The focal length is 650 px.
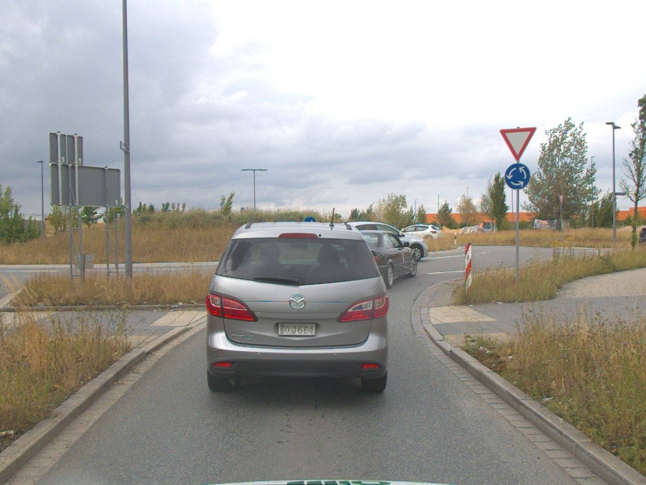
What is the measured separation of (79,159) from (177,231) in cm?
1474

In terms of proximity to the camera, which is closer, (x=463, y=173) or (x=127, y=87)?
(x=127, y=87)

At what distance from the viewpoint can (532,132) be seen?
15.1 meters

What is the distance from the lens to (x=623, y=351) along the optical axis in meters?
4.90

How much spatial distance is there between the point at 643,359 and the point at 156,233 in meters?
25.7

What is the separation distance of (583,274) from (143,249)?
17496mm

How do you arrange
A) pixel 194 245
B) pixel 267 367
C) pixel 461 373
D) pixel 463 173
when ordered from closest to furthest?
1. pixel 267 367
2. pixel 461 373
3. pixel 463 173
4. pixel 194 245

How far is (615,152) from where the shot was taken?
1553 inches

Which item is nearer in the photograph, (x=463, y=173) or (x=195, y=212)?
(x=463, y=173)

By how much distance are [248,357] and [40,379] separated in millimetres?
1681

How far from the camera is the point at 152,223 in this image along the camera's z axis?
3243cm

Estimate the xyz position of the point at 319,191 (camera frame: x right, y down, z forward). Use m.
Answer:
(-0.12, -1.95, 26.45)

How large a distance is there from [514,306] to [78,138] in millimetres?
10061

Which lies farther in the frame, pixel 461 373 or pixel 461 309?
pixel 461 309

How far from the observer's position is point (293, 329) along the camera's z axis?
5635 mm

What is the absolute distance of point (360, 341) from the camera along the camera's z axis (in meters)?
5.68

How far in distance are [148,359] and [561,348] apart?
4648 mm

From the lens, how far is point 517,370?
257 inches

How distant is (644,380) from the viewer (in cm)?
538

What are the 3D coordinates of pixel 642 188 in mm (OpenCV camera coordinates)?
(11436, -1850, 23695)

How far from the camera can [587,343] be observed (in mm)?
6849

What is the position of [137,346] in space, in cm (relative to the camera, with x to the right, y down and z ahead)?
(-240, 127, 836)

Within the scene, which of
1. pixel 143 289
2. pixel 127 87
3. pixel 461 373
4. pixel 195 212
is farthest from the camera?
pixel 195 212
